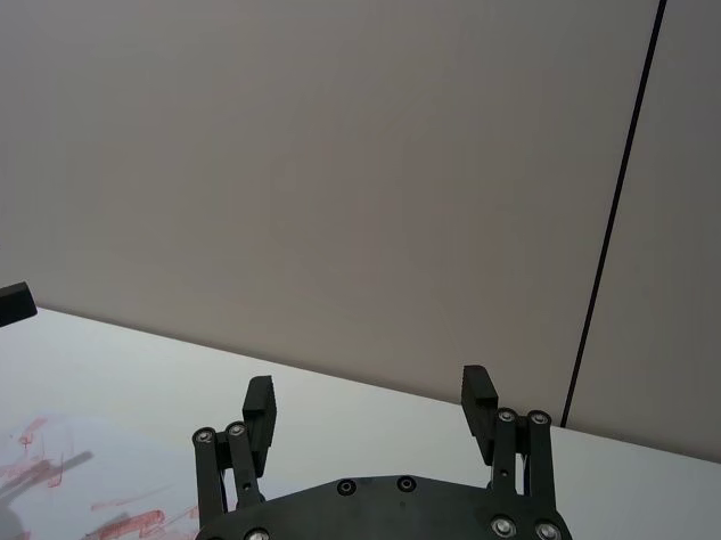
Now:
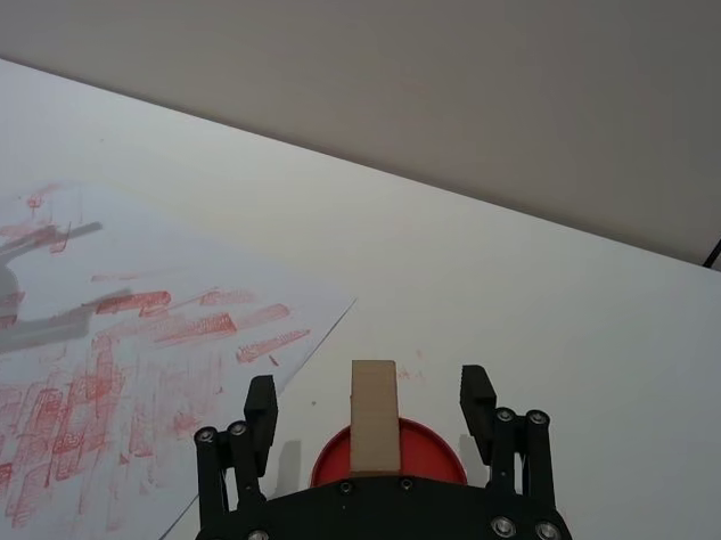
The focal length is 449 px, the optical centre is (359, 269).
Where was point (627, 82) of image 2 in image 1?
[481, 308]
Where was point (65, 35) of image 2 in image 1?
[42, 275]
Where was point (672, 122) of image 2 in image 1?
[515, 331]
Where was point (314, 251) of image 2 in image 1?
[277, 455]
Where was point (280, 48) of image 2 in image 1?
[235, 287]
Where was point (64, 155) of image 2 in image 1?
[47, 387]
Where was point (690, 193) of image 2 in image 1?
[539, 375]
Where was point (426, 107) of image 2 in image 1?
[350, 326]
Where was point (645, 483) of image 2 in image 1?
out of view
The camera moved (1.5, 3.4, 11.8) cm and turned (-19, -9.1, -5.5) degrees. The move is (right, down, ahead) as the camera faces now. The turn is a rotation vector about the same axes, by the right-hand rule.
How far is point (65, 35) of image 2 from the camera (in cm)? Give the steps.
Match in image 1: (42, 275)
Lens distortion: small
Corrected for the turn = (42, 275) rotated by (19, 9.1, 5.5) degrees = (132, 101)
Shift in x = 132 - 65 = 67 px
Pixels from centre = 132 - 359 = -227 px
Depth = (focal length × move right - pixels from centre × move ahead) / shift = (449 × 1.5 - (-227) × 11.8) / 67 = (673.5 - (-2678.6)) / 67 = 3352.1 / 67 = 50.0 cm
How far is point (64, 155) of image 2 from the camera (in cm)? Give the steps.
Match in image 1: (47, 387)
Lens distortion: small
Corrected for the turn = (47, 387) rotated by (19, 9.1, 5.5) degrees = (146, 208)
Shift in x = 146 - 64 = 82 px
Pixels from centre = 146 - 359 = -213 px
Depth = (focal length × move right - pixels from centre × move ahead) / shift = (449 × 1.5 - (-213) × 11.8) / 82 = (673.5 - (-2513.4)) / 82 = 3186.9 / 82 = 38.9 cm
